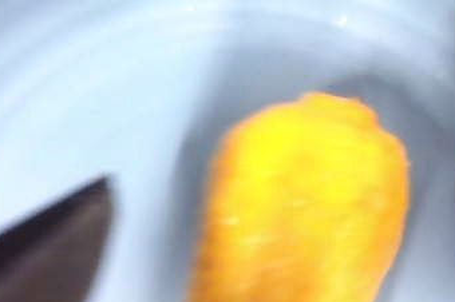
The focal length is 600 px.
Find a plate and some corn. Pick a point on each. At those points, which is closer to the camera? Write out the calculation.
Plate: at (189, 20), depth ≈ 15.0 cm
Corn: at (303, 247), depth ≈ 11.0 cm
Compare the depths: 11.0 < 15.0
Closer: corn
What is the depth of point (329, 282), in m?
0.11
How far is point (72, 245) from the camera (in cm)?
10.6
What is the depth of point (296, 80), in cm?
14.8
